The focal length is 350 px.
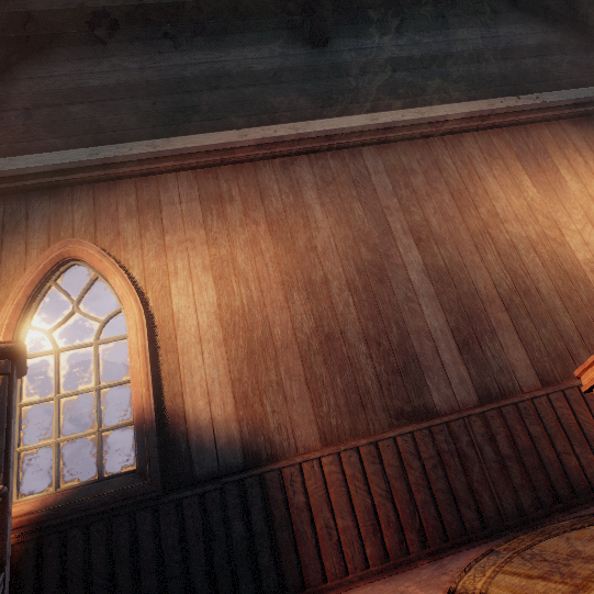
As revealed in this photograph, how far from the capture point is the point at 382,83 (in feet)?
14.3

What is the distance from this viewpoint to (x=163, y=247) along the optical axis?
3.31 metres

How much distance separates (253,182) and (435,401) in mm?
2716

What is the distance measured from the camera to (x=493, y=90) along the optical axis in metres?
4.46

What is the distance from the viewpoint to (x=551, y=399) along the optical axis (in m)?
2.98

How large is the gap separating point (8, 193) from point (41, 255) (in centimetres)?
85

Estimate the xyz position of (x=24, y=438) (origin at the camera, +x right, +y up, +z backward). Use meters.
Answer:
(-2.11, -1.10, -2.77)

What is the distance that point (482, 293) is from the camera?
335 centimetres

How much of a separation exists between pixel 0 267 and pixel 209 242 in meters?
1.81

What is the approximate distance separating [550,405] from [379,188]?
256cm

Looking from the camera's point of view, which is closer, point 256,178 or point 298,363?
point 298,363

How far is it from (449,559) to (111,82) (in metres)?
5.59

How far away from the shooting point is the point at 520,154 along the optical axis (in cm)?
403

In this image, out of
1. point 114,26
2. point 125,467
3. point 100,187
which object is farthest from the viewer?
point 125,467

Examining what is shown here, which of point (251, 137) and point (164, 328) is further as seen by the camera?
point (251, 137)

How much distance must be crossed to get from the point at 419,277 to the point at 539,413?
1509 mm

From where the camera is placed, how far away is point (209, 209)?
3.50m

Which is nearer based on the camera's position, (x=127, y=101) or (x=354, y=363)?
(x=354, y=363)

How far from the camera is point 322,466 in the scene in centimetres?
269

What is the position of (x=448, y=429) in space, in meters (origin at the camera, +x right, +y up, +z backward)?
(1.23, -1.07, -2.84)

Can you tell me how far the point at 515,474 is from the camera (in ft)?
9.01

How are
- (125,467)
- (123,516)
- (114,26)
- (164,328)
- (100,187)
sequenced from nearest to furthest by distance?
1. (123,516)
2. (164,328)
3. (100,187)
4. (114,26)
5. (125,467)

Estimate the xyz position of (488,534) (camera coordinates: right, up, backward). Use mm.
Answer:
(1410, -1746, -2590)
